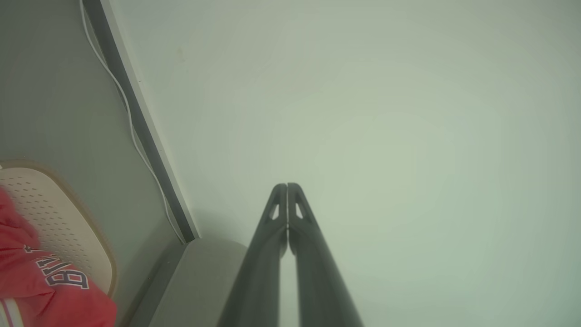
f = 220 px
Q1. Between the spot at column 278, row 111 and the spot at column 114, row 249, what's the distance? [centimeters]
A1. 58.9 centimeters.

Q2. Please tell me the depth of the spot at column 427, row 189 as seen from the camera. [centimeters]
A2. 75.0 centimeters.

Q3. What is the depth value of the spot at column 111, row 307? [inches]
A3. 14.6 inches.

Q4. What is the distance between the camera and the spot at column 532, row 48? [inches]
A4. 20.5 inches.

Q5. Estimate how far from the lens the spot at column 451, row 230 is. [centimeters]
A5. 82.2 centimeters.

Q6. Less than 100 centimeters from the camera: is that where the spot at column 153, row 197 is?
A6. Yes.

